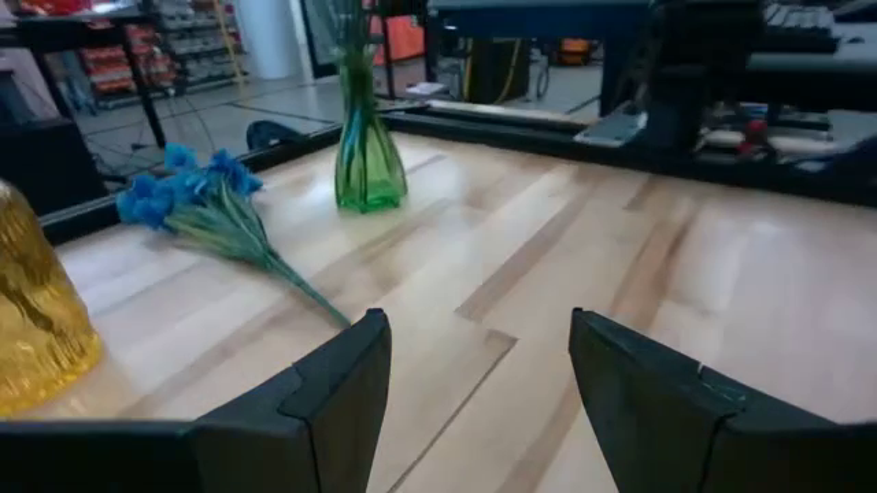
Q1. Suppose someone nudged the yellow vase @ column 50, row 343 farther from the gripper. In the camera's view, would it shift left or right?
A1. left

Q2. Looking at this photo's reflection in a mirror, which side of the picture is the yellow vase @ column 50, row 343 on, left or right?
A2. right

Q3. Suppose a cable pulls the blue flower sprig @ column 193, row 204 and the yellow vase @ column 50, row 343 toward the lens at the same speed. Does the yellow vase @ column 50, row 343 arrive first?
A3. yes

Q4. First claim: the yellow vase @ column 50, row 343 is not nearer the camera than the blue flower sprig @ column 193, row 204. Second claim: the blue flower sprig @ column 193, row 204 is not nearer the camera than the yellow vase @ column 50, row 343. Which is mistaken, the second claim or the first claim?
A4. the first claim

